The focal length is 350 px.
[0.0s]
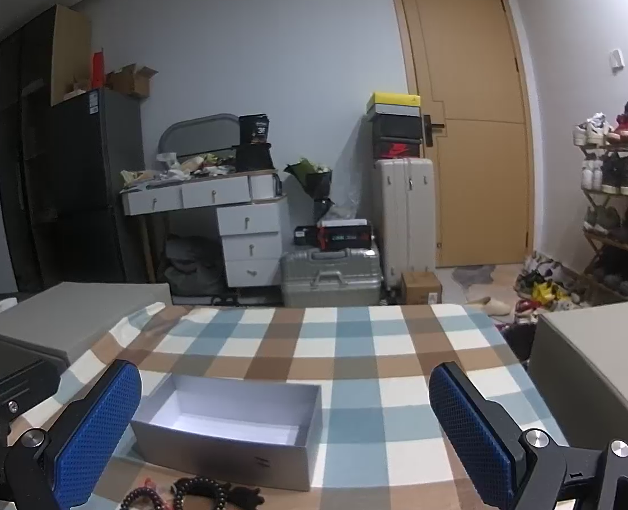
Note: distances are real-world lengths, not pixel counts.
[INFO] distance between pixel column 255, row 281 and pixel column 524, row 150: 6.8 feet.
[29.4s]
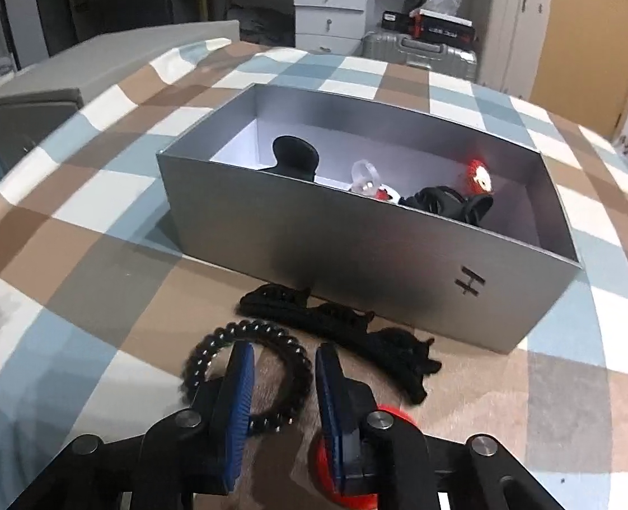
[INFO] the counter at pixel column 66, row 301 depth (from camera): 0.5 feet.
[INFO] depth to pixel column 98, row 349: 0.5 feet.
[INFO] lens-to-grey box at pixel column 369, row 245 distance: 0.4 feet.
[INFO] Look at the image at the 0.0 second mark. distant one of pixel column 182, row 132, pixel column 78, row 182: Pixel column 182, row 132.
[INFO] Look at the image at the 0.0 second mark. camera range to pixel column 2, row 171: 6.1 feet.
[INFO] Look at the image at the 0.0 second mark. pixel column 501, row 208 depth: 7.1 feet.
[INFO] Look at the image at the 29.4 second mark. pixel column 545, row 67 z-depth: 4.9 feet.
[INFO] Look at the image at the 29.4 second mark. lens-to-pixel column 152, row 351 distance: 0.5 feet.
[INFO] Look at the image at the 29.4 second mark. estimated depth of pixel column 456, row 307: 0.5 feet.
